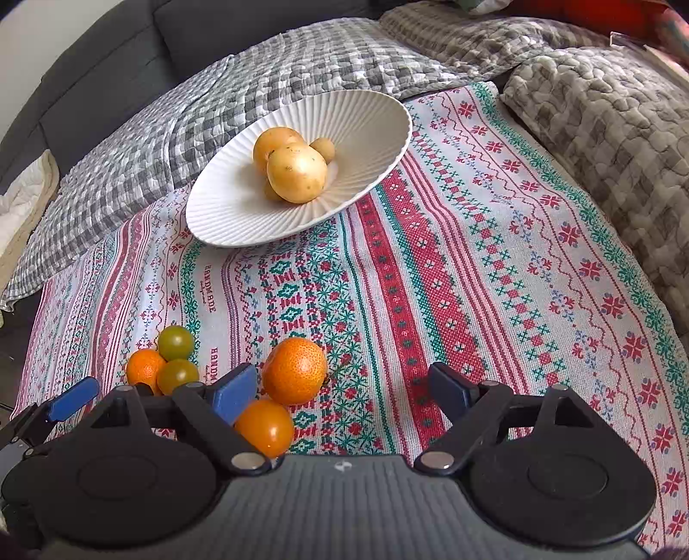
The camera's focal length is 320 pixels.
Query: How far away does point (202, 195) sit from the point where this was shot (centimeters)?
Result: It's about 27.5 centimeters away.
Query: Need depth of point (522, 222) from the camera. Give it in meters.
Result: Close to 0.178 meters.
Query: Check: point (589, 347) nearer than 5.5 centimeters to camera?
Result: Nope.
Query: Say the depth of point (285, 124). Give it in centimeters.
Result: The camera is 30.6 centimeters from point (285, 124).
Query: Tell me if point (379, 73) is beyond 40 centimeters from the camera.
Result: Nope.
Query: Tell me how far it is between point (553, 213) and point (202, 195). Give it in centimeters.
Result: Roughly 29.3 centimeters.
